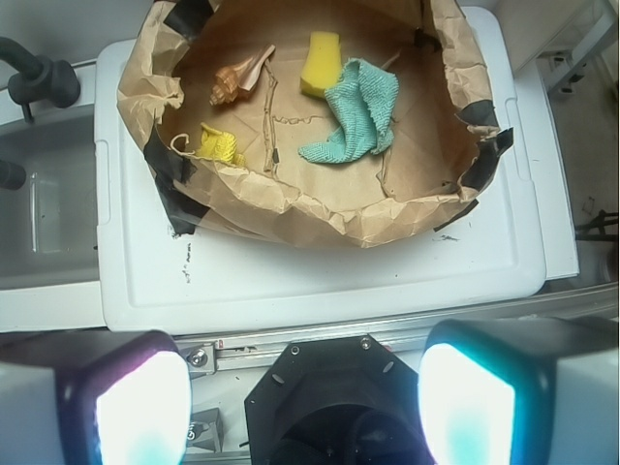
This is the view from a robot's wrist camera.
<question>Estimate depth: the spot at (46, 263).</question>
<answer>The camera is 29.8 cm from the spot at (46, 263).</answer>
<question>Checking: how far is the spot at (605, 294) from my camera right now?</question>
<answer>Looks like 28.6 cm.</answer>
<question>Camera-to-spot at (346, 263) range?</question>
<answer>I'd say 29.0 cm.</answer>
<question>Give me the range from the camera to the spot at (402, 173).</question>
<answer>About 29.3 cm from the camera.</answer>
